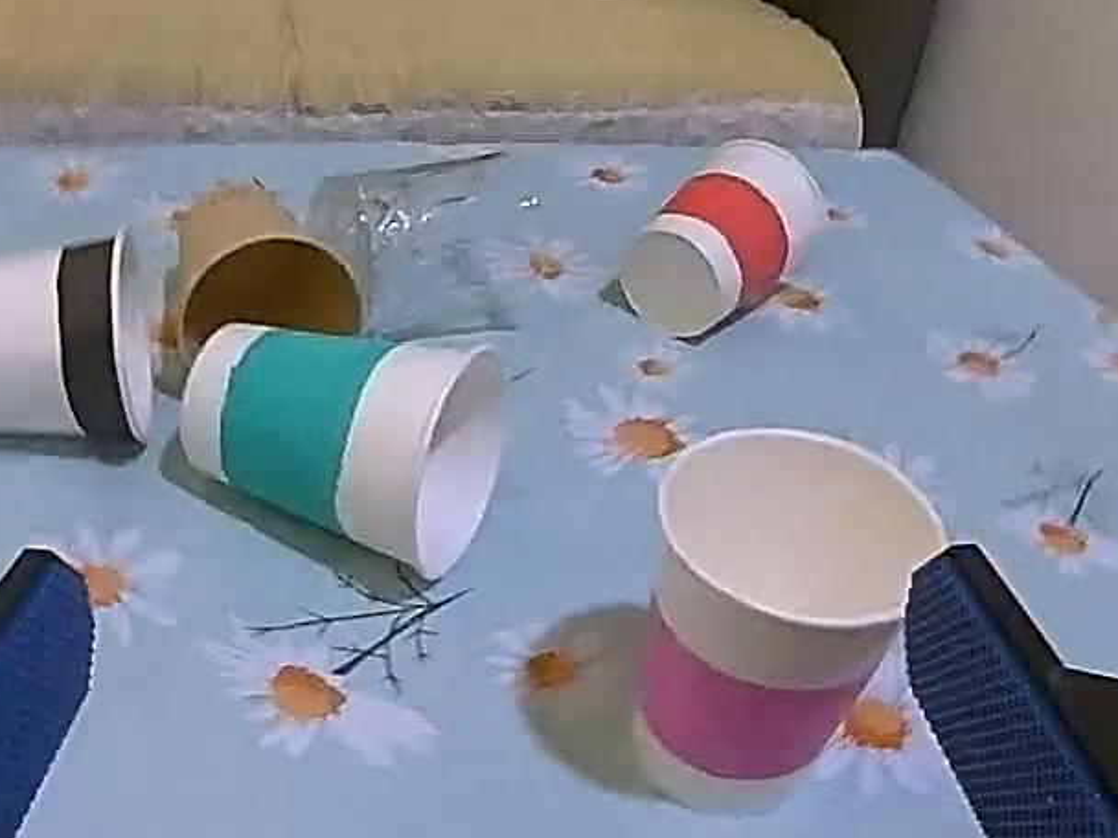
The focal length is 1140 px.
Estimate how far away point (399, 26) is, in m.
1.002
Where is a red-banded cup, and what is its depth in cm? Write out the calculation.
Pixel: (723, 236)
Edges: (668, 198), (779, 283)
Apparent size = sqrt((779 - 668)**2 + (283 - 198)**2) = 140 px
Actual size ~ 6.6 cm
Distance from the camera = focal length * actual size / apparent size = 1140 * 6.6 / 140 = 53.7 cm
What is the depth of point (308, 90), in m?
0.932
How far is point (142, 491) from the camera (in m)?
0.371
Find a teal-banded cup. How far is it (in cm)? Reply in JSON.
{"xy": [346, 441], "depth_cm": 33.4}
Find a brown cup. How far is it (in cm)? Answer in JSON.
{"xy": [263, 272], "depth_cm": 41.2}
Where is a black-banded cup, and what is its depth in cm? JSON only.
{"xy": [15, 346], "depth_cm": 35.1}
